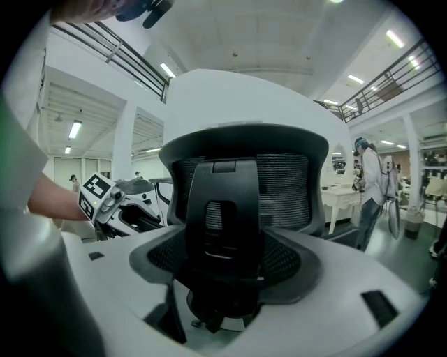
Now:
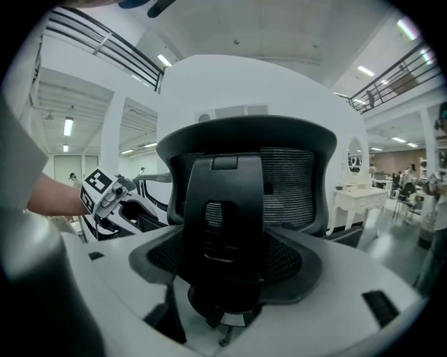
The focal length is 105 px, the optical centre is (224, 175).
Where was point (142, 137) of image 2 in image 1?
[144, 142]
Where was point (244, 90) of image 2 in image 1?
[242, 106]
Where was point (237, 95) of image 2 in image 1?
[236, 110]
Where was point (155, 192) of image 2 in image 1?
[167, 192]
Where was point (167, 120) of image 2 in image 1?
[174, 128]
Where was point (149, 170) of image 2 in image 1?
[151, 174]
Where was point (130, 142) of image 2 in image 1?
[133, 147]
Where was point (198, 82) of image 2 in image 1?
[201, 96]
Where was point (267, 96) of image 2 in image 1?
[261, 111]
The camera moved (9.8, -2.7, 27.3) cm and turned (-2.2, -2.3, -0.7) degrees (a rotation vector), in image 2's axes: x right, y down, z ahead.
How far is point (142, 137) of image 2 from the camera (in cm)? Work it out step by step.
In image 1: (144, 142)
Lens distortion: too large to triangulate
Depth by eye ≈ 345.6 cm
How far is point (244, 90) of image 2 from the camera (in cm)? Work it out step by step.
In image 1: (242, 106)
Lens distortion: too large to triangulate
Depth by eye ≈ 118.7 cm
